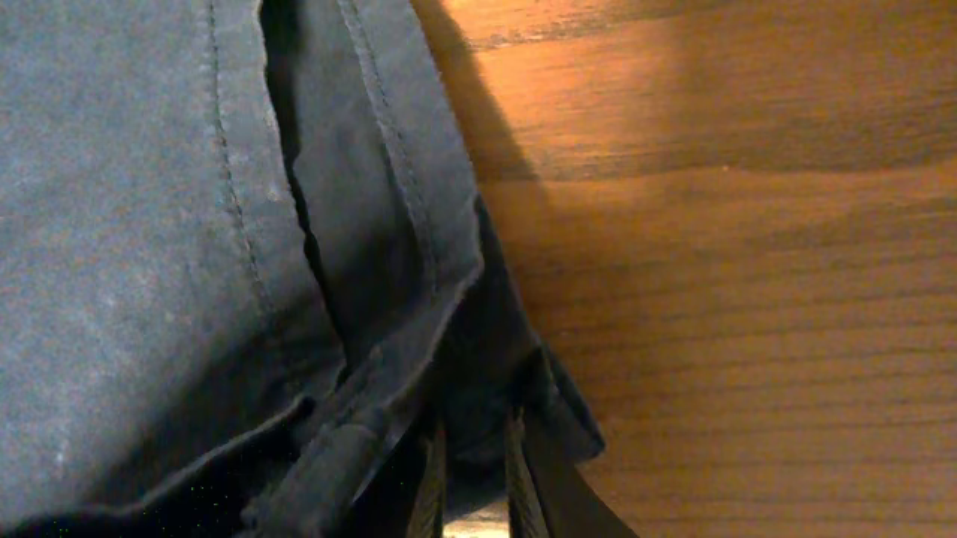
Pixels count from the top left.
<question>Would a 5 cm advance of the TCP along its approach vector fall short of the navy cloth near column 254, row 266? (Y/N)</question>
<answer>N</answer>
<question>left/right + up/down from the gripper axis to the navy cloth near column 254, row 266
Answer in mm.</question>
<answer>left by 49 mm, then up by 26 mm</answer>
